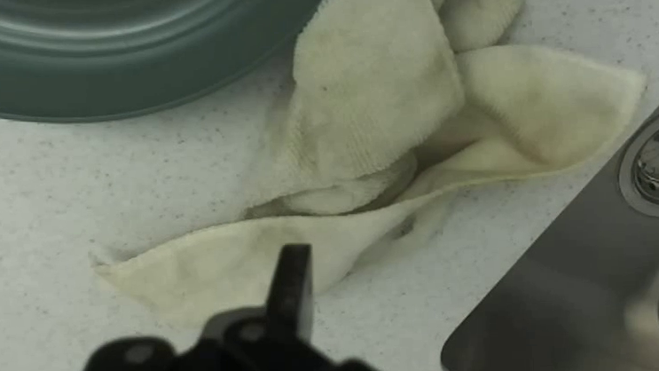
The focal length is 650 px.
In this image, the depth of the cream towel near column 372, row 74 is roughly 23.4 centimeters.
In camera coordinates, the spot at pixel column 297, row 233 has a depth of 30.0 centimeters.
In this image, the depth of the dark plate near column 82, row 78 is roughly 26.2 centimeters.
